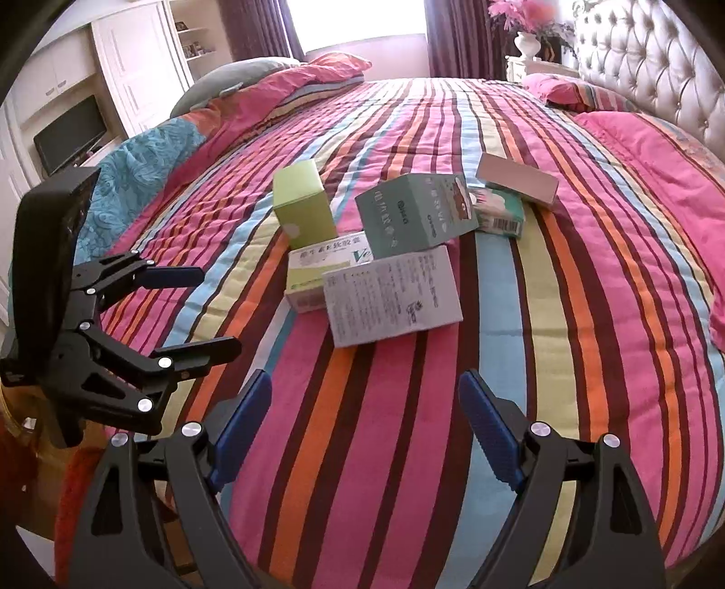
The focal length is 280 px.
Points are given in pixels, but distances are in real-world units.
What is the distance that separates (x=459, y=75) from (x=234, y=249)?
2.67 m

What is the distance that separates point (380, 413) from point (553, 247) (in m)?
0.20

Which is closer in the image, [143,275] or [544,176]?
[143,275]

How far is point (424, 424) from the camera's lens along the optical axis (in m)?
0.14

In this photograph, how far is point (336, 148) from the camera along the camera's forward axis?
0.42 meters

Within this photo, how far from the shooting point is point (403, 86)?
86.6 centimetres

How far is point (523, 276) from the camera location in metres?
0.19

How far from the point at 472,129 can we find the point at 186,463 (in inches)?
21.74

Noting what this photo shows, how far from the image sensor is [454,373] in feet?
0.52

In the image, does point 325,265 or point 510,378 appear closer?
point 510,378

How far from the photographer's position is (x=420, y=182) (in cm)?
15.3

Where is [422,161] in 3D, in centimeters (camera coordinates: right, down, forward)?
(7.6, -18.5, 33.8)

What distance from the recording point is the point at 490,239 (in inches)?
8.73

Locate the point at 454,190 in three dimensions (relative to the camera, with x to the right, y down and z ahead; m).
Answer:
(0.063, -0.078, 0.181)

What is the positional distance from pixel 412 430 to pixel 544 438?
8.9cm

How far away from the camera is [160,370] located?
3.92 inches

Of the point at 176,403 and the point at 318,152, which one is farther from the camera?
the point at 318,152

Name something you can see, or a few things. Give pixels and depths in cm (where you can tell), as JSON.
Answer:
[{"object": "lime-green cube box", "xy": [304, 204], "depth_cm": 22.6}, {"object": "TV", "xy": [68, 132]}, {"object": "grey-white printed box", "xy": [390, 295], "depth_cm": 16.0}, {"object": "white-and-green medicine box", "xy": [317, 267]}, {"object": "teal blanket", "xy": [136, 181]}, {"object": "teal box", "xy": [413, 218], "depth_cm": 15.3}]
